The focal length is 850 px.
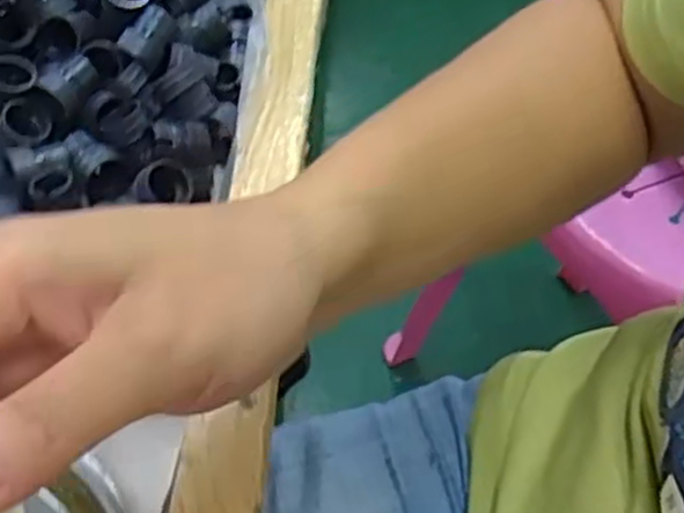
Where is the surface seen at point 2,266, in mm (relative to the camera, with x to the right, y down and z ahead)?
(-77, 2, 183)

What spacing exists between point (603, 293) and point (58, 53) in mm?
487

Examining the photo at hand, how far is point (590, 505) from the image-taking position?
0.33 metres

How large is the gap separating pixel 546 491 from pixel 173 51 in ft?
0.80

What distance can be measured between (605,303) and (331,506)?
0.38 meters

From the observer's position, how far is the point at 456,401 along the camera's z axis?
436mm

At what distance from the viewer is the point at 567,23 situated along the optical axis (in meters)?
0.35

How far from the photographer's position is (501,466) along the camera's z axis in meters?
0.39

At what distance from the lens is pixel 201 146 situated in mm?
345

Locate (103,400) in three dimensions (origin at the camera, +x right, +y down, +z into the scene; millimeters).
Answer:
(-51, 30, 174)

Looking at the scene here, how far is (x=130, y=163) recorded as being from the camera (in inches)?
13.46

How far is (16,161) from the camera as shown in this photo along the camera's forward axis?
32.5cm

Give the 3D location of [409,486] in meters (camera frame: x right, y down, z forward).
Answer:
(0.030, 0.108, 0.404)

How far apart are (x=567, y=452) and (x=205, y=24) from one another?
0.798 ft

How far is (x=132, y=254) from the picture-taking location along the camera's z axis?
0.19 m

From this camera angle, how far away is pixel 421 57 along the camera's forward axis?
174.8 centimetres
